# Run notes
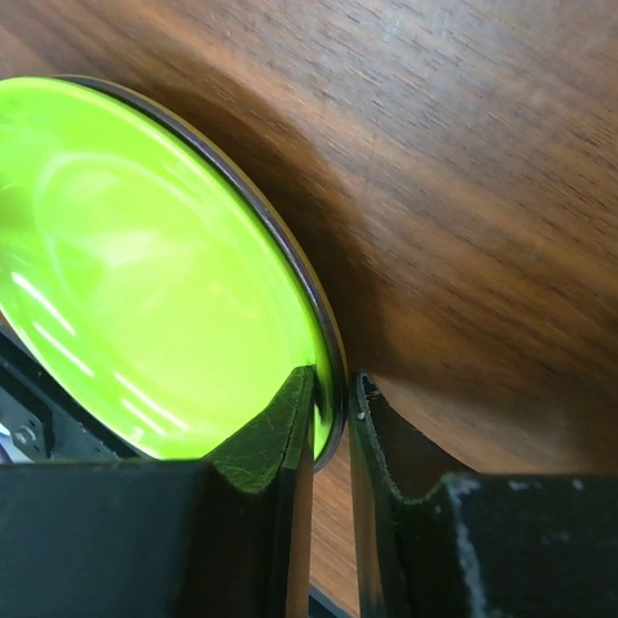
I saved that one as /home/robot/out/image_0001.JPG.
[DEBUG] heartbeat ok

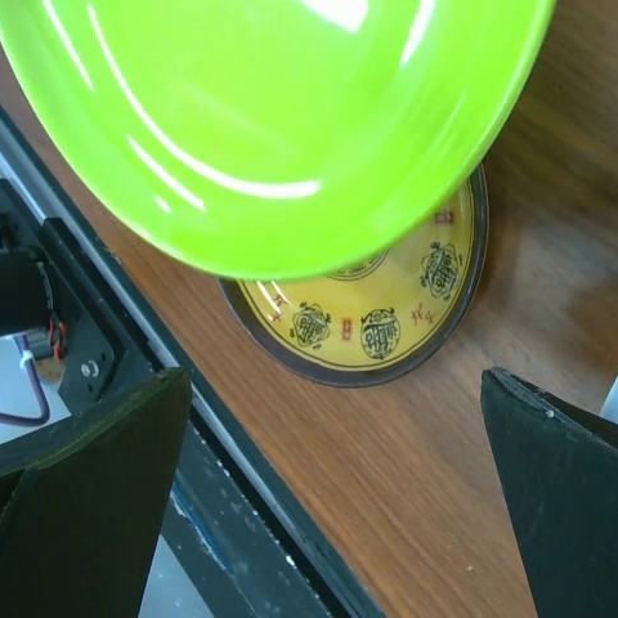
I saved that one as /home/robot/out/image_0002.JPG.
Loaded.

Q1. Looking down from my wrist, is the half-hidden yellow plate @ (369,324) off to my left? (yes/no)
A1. No

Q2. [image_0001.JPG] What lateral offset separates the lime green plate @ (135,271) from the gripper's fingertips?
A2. It comes to 2.7 inches to the left.

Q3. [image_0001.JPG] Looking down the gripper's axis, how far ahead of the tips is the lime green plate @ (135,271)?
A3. About 1.7 inches, forward only.

